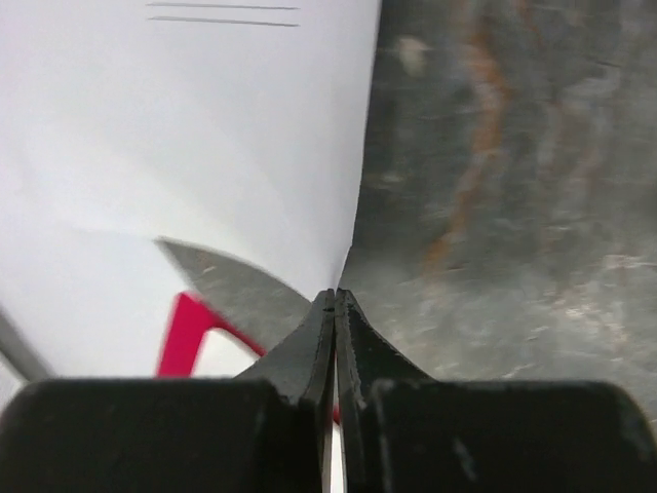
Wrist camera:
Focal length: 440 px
Pixel (630, 349) has a depth from the camera of 0.132 meters.
Seen from the camera, pixel (144, 175) lies further off than pixel (601, 221) by about 0.083 meters.
Between pixel (316, 330) and pixel (23, 335), the greater distance from the camera belongs to pixel (23, 335).
Checking pixel (155, 395) against pixel (605, 379), the one with less depth is pixel (155, 395).
The actual distance between pixel (605, 379) and pixel (23, 335) is close to 0.389 meters.
